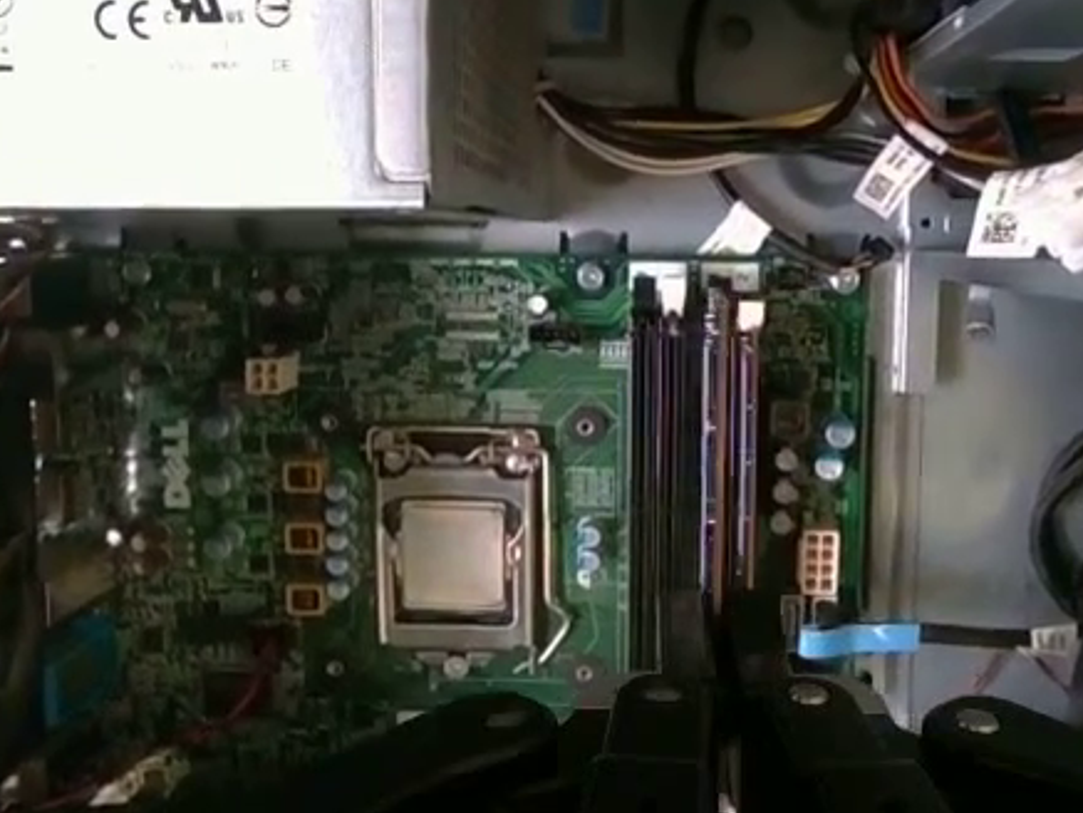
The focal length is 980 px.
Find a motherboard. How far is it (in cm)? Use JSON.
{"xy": [385, 484], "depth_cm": 28.3}
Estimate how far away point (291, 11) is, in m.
0.135
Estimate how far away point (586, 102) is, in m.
0.284
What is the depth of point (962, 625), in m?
0.306
